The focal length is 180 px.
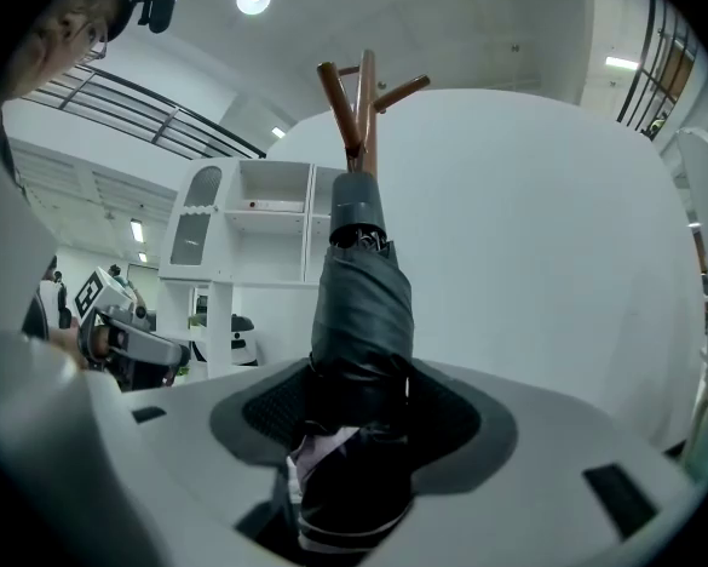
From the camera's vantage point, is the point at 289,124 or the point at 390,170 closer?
the point at 390,170

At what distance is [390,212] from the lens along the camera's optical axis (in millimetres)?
971

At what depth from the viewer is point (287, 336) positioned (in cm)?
136.0

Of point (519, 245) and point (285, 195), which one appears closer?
point (519, 245)

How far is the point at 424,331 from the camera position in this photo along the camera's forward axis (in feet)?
2.587

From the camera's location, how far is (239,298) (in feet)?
5.772

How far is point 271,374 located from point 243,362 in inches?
65.81

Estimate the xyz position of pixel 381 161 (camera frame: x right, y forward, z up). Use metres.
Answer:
(0.183, 1.067, 0.815)

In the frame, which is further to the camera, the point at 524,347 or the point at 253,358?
the point at 253,358

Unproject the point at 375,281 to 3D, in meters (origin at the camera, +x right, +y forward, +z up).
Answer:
(0.012, 0.101, 0.001)

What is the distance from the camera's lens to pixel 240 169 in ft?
2.524

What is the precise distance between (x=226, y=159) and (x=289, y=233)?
1.735 feet

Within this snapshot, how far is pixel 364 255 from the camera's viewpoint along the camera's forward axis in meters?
0.106

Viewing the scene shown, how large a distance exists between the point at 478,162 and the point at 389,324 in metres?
1.109

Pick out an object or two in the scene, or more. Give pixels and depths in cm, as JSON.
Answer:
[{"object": "umbrella", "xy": [362, 291], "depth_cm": 10.0}]

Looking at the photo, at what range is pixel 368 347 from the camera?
3.62 inches

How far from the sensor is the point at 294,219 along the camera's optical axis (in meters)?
0.825

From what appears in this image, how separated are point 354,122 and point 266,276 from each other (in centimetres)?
94.0
